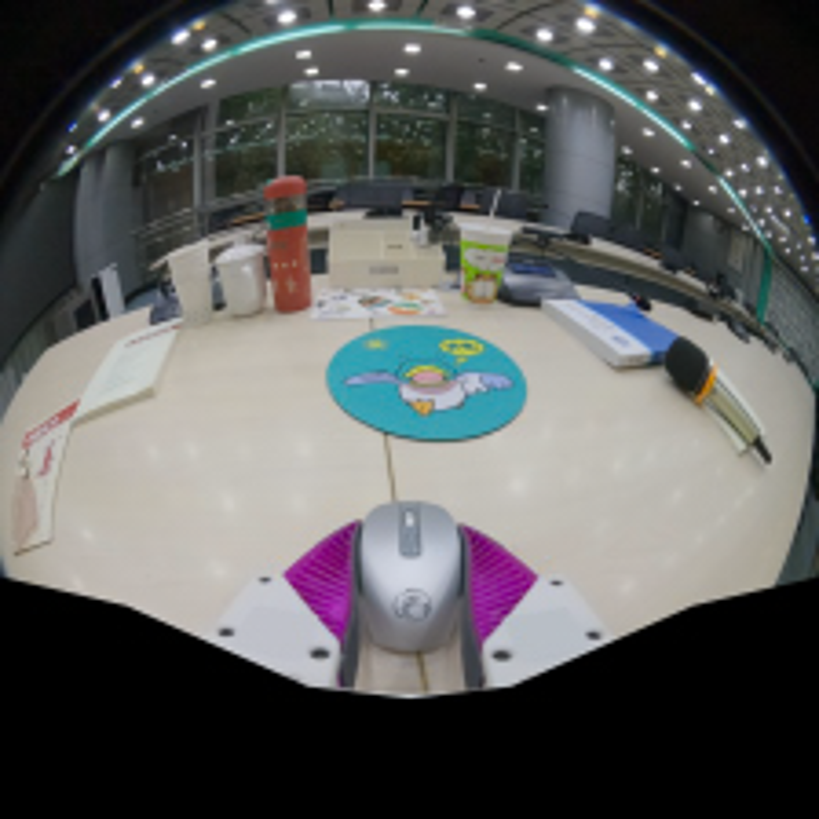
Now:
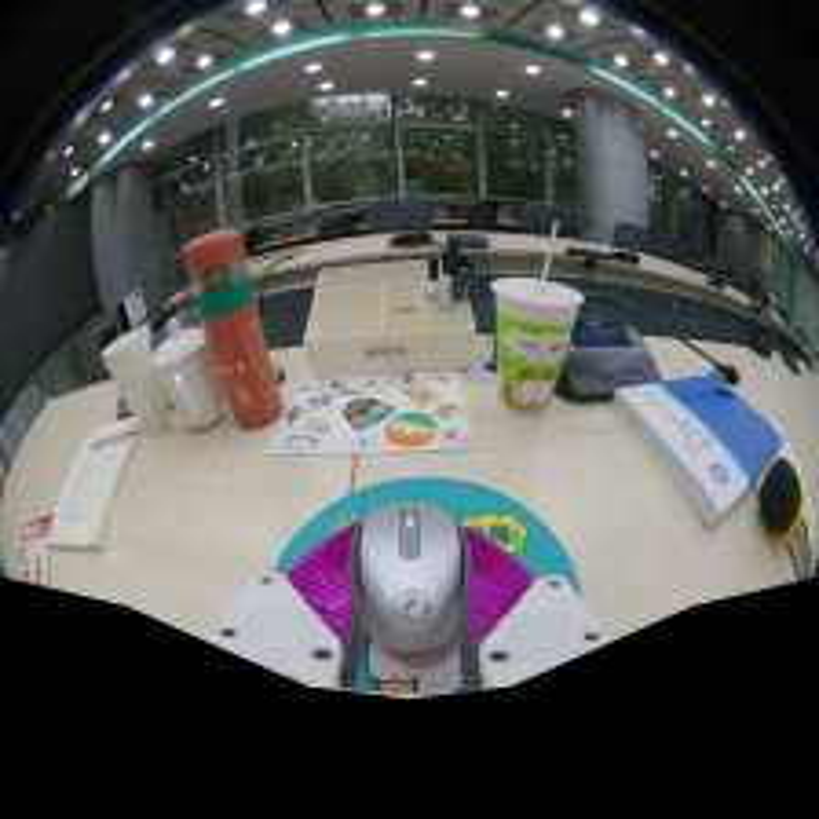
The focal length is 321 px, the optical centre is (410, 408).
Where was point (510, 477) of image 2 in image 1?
[470, 329]
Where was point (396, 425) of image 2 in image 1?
[395, 307]
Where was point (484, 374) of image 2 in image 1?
[450, 290]
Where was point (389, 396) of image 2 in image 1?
[387, 295]
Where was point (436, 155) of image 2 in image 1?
[406, 140]
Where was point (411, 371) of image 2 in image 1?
[400, 285]
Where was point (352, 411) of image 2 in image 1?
[364, 301]
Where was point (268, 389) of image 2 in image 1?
[307, 284]
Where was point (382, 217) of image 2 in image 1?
[353, 196]
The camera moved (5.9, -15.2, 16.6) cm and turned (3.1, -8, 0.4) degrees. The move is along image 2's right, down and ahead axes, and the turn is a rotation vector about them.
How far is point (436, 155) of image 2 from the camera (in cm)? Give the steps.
Match in image 1: (406, 140)
Lens distortion: too large to triangulate
Depth ~ 371.8 cm
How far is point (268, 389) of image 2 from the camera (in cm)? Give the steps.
Match in image 1: (307, 284)
Lens distortion: too large to triangulate
Depth ~ 33.4 cm
